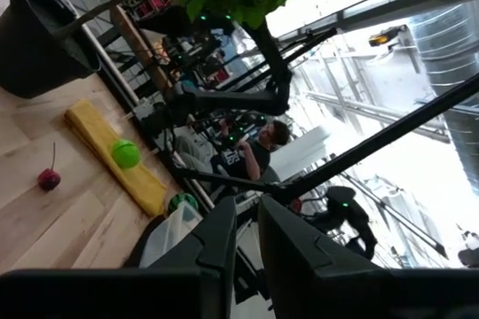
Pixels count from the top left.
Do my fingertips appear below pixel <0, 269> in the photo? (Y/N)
N.

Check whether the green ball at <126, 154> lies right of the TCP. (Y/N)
N.

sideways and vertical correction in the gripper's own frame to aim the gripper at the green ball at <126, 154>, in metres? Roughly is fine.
Shift 0.18 metres to the left and 0.10 metres down.

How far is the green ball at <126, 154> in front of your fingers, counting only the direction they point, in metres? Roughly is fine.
0.38 metres in the pointing direction.

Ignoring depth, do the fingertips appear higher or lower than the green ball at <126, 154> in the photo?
In the photo, the fingertips appear lower than the green ball at <126, 154>.

